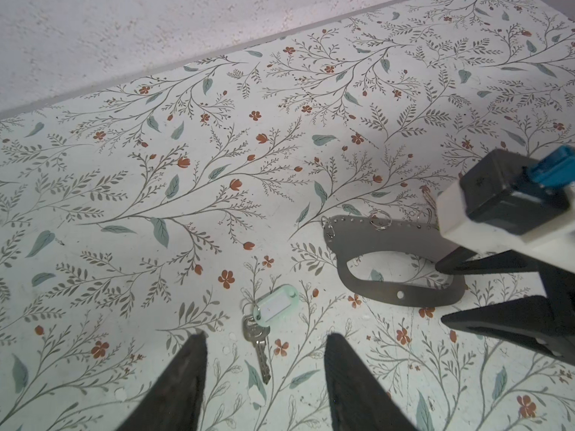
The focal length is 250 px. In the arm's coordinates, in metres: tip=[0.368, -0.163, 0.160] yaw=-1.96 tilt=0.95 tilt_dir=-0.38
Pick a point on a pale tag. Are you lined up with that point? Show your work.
Pale tag: pixel (269, 311)
Going straight down, the gripper lands at: (266, 347)
Error right in the image ≈ 0.004 m
Error up in the image ≈ 0.028 m
Image right, in the arm's axes = (cos(yaw), sin(yaw)) = (cos(-1.96), sin(-1.96)) = (-0.379, -0.925)
Image up, in the arm's axes = (-sin(yaw), cos(yaw)) = (0.925, -0.379)
Move = error right × image right + error up × image up = 0.004 × (-0.379, -0.925) + 0.028 × (0.925, -0.379) = (0.024, -0.014) m
New position = tip + move = (0.368, -0.163) + (0.024, -0.014) = (0.392, -0.177) m
Distance to move = √(0.024² + (-0.014)²) = 0.028 m
Lined up (within 0.02 m)? 0.028 ≥ 0.02, so no
